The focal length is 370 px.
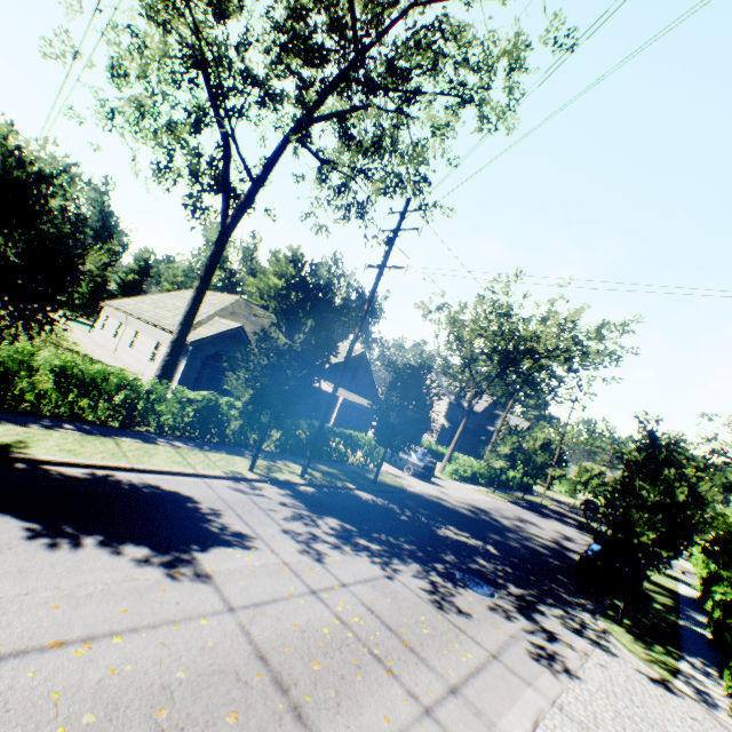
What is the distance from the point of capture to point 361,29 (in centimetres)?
1341

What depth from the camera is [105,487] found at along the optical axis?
26.3 feet

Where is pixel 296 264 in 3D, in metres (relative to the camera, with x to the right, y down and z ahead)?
(-2.26, -3.31, 11.95)

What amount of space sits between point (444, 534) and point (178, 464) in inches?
386

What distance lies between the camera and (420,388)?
17734 millimetres

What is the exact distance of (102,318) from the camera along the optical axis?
3525 cm

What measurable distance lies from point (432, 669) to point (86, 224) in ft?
275

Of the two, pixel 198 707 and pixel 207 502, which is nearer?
pixel 198 707

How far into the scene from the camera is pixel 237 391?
12.4 meters

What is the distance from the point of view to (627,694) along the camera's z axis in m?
7.54

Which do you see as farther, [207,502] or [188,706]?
[207,502]

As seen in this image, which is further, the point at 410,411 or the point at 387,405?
the point at 387,405

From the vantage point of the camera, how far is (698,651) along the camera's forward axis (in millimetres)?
11594

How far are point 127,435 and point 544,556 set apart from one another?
1773 cm

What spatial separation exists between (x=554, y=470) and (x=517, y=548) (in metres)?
29.5

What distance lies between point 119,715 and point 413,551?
865 cm

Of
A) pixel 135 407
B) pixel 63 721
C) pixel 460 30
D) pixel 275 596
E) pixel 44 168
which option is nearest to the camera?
pixel 63 721

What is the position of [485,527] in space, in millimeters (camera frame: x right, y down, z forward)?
(5802, 7856, 17766)

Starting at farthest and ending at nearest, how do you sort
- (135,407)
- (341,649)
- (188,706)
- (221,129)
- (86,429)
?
(221,129), (135,407), (86,429), (341,649), (188,706)

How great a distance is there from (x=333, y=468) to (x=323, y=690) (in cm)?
1295

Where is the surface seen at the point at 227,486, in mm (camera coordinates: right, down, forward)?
(-4058, 3524, 10688)

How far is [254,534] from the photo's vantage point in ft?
27.6

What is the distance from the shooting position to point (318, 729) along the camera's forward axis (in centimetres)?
429
